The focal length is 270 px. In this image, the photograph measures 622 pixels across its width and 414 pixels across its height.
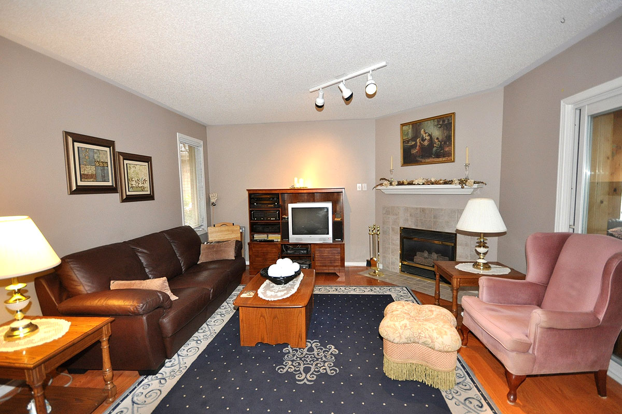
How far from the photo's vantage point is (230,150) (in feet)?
17.0

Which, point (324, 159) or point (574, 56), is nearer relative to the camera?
point (574, 56)

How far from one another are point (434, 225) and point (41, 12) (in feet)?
15.4

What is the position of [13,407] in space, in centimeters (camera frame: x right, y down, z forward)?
(-204, 138, 182)

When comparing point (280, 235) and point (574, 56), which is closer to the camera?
point (574, 56)

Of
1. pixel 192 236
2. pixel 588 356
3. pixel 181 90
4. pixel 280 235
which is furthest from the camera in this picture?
pixel 280 235

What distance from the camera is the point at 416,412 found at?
68.4 inches

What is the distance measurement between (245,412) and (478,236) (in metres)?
3.54

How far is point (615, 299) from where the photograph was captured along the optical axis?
1.70 metres

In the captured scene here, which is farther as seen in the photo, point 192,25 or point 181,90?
point 181,90

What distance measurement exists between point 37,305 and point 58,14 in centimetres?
226

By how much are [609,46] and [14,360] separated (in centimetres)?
442

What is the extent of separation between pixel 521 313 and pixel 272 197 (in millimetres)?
3731

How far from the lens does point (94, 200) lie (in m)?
2.78

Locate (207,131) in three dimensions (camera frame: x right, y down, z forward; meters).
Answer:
(-2.04, -1.49, 5.20)

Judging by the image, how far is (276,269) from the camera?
284 centimetres

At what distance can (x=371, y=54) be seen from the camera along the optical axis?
2441 mm

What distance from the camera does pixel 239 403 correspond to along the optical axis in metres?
1.83

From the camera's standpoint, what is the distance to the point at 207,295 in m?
2.79

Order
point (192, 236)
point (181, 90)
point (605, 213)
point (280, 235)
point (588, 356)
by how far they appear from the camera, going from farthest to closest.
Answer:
point (280, 235) > point (192, 236) > point (181, 90) > point (605, 213) > point (588, 356)

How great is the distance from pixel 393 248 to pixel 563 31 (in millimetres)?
3386

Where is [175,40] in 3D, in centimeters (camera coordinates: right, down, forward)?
(-109, -135, 213)

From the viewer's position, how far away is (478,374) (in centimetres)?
212
